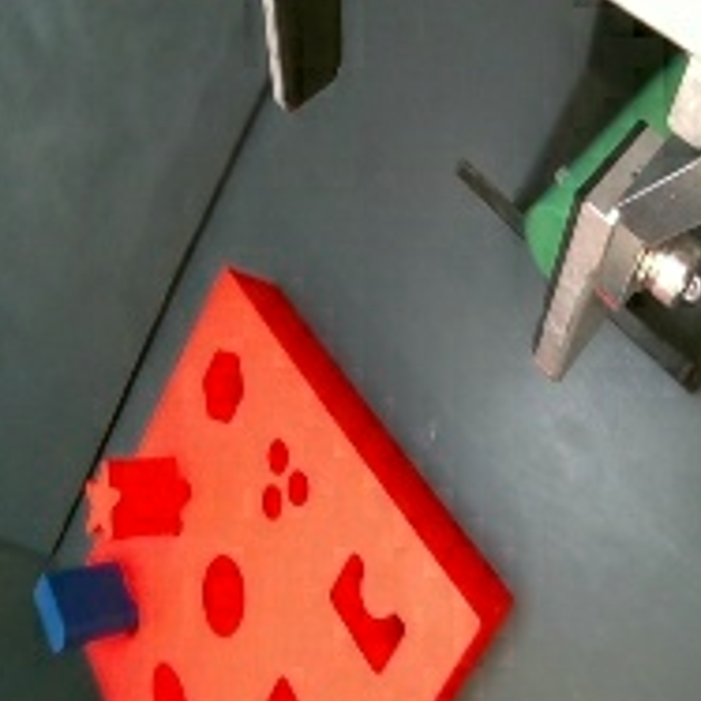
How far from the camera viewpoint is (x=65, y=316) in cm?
48.1

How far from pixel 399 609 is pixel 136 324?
0.298 metres

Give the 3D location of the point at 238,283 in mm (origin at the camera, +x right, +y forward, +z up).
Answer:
(-72, 383, 33)

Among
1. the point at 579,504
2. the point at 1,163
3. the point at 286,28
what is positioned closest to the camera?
the point at 286,28

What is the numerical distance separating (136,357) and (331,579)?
25.8 cm

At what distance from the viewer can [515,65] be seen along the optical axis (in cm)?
33.8

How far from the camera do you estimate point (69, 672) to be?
490 mm

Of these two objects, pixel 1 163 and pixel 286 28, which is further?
pixel 1 163

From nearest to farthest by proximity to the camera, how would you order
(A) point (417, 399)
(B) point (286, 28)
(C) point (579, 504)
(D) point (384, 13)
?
(B) point (286, 28)
(C) point (579, 504)
(A) point (417, 399)
(D) point (384, 13)

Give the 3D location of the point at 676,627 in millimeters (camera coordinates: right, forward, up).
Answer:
(154, 272, -99)

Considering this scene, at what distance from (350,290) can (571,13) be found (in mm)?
184

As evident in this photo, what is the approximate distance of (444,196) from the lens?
14.07 inches

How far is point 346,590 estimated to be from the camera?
0.333 m

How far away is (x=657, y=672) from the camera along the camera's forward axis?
0.276 metres

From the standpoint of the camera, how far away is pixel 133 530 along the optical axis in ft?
1.192

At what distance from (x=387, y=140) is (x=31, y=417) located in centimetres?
34.7

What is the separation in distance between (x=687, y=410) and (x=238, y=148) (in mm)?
342

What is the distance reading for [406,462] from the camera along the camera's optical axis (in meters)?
0.351

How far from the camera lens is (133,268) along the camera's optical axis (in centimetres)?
47.4

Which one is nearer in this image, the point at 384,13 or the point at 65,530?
the point at 384,13

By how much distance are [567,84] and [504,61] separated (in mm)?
41

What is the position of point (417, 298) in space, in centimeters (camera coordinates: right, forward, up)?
(4.2, 36.2, 2.5)
